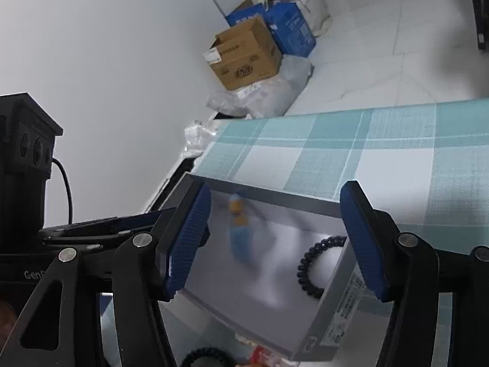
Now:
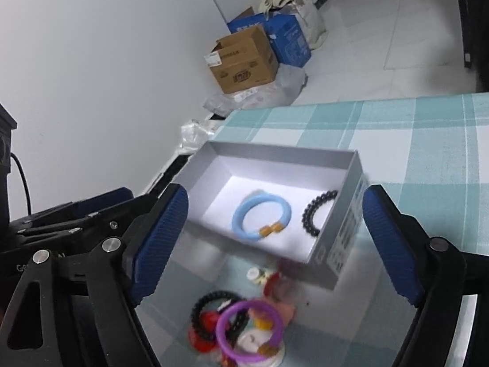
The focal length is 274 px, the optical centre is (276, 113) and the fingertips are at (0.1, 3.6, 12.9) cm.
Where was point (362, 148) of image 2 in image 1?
[373, 173]
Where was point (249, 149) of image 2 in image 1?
[233, 187]
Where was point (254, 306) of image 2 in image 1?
out of view
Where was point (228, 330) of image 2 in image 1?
out of view
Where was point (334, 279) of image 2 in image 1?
[332, 351]
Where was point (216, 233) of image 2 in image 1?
[199, 299]
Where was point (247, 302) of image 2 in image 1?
out of view
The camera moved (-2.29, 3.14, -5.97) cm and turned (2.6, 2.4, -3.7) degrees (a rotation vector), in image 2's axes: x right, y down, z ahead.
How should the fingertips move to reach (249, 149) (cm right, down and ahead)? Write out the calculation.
Same point in image 1: (233, 187)
Lens distortion: small
Corrected for the turn = (233, 187) rotated by (-2.6, -2.4, 3.7) degrees = (215, 198)
Disparity in y = 198 - 149 = 49 px
Pixels from centre = 198 - 113 = 85 px
Depth = (focal length * move down - pixels from centre * move ahead) / disparity = (274 * 3.14 - 85 * (-5.97)) / 49 = (860.36 - (-507.45)) / 49 = 1367.81 / 49 = 27.9 cm
Right of the camera = (x - centre x) * depth / focal length = (249 - 276) * 27.9 / 274 = -2.7 cm
Down from the camera = (y - centre y) * depth / focal length = (149 - 113) * 27.9 / 274 = 3.7 cm
Offset = (right, down, depth) - fingertips = (-2.7, 3.7, 27.9) - (0.1, 3.6, 12.9) = (-2.8, 0.1, 15.0) cm
Between the fingers? no
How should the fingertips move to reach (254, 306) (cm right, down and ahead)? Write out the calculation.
Same point in image 1: out of view, so can't triangulate
Depth by eye: about 16.2 cm
Right of the camera: about -1.6 cm
Down from the camera: about 14.0 cm
Offset = (right, down, depth) - fingertips = (-1.6, 14.0, 16.2) - (0.1, 3.6, 12.9) = (-1.7, 10.4, 3.3) cm
Between the fingers? no
